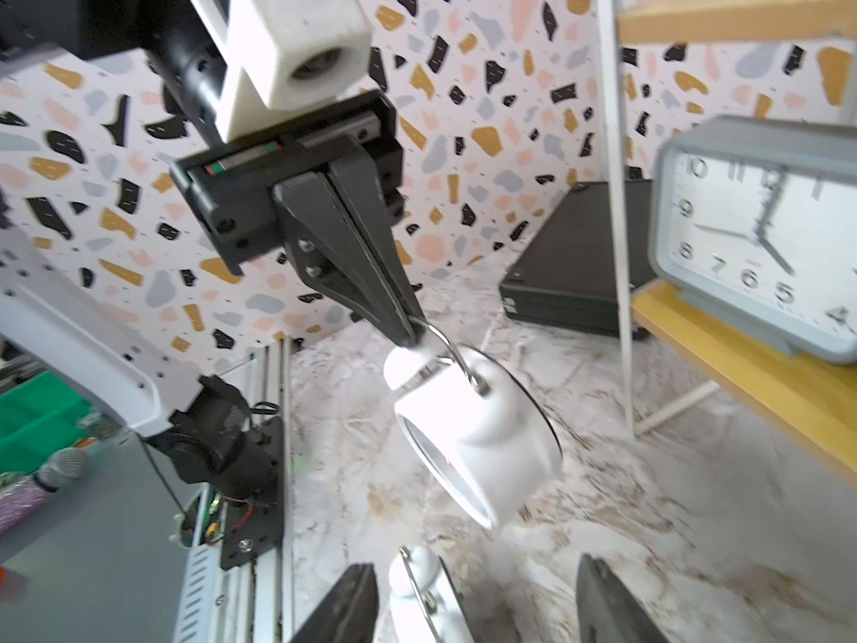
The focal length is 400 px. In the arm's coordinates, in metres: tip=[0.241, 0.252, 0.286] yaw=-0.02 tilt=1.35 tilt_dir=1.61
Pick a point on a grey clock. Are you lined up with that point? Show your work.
Grey clock: pixel (800, 213)
Spot straight below the gripper: below the image
Error right in the image ≈ 0.171 m
Error up in the image ≈ 0.168 m
Image right, in the arm's axes = (cos(yaw), sin(yaw)) = (cos(-0.02), sin(-0.02)) = (1.000, -0.020)
Image up, in the arm's axes = (-sin(yaw), cos(yaw)) = (0.020, 1.000)
Move = error right × image right + error up × image up = 0.171 × (1.000, -0.020) + 0.168 × (0.020, 1.000) = (0.174, 0.165) m
Goal = tip + move = (0.241, 0.252) + (0.174, 0.165) = (0.415, 0.417) m
Length of the move = √(0.174² + 0.165²) = 0.240 m
Lined up (within 0.02 m)? 0.240 ≥ 0.02, so no
